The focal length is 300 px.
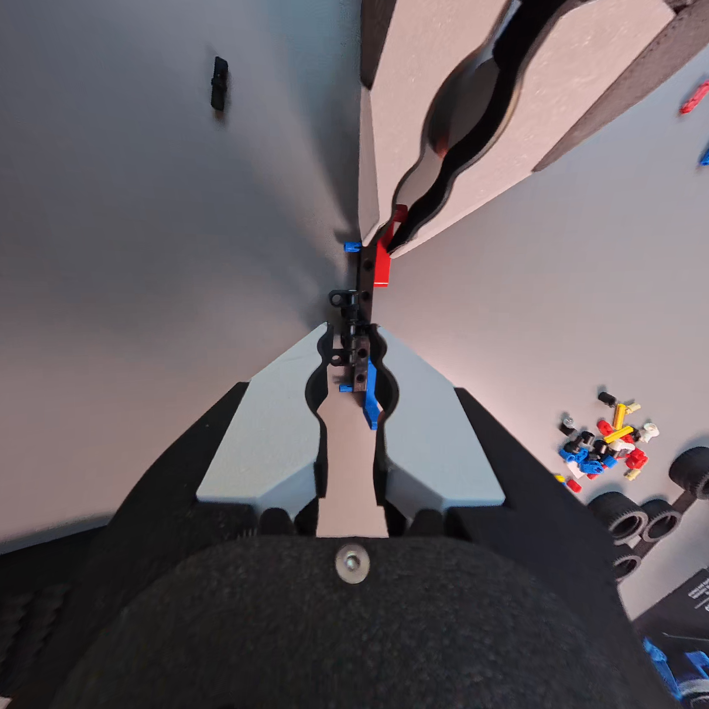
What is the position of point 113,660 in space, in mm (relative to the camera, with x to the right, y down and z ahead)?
(-32, 41, 40)

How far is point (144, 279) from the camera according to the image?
144 mm

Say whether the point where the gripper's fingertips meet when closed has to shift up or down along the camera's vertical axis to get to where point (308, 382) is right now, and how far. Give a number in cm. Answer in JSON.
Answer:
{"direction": "down", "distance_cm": 2.3}

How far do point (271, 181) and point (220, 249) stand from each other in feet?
0.133

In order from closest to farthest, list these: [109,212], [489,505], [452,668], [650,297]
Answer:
[452,668] < [489,505] < [109,212] < [650,297]

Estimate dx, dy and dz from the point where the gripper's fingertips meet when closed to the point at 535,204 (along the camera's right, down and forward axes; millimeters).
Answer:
(99, -68, 10)

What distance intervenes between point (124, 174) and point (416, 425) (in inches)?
6.19

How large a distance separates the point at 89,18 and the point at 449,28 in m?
0.132

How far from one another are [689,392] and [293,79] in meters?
0.352

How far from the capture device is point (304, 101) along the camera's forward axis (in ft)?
0.422

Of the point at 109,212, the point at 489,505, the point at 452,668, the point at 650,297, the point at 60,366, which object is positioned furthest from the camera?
the point at 650,297

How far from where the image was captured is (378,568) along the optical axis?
0.161 feet

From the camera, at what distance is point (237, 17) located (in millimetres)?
115

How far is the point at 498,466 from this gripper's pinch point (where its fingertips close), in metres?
0.098

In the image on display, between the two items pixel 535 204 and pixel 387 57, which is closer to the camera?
pixel 387 57

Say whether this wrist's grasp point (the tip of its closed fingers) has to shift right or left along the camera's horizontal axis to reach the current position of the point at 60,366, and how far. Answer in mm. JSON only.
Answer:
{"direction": "left", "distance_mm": 150}

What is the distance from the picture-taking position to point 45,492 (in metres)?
0.176

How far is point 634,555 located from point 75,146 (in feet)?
1.699

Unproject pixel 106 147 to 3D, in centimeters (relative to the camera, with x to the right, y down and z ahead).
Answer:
(-10.2, -8.5, 12.3)

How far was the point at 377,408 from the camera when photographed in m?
0.180

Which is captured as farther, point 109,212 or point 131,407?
point 131,407

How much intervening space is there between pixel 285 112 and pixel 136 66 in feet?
0.186

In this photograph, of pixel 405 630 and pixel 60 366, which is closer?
pixel 405 630

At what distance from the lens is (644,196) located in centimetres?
17.2

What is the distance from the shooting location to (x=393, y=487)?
7.3 cm

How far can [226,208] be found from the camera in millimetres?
139

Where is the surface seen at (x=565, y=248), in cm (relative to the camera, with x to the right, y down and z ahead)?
(12.5, -6.2, 17.6)
